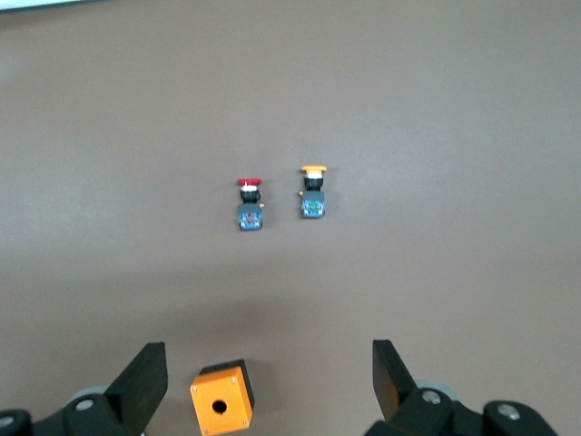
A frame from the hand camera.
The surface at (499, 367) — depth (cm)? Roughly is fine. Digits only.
55
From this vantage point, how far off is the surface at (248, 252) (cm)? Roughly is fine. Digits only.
56
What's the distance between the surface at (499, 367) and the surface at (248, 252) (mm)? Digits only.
437
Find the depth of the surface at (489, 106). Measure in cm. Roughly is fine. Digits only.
54
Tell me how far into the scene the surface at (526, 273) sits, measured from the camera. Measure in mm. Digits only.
544
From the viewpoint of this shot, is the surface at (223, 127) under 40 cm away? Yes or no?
no
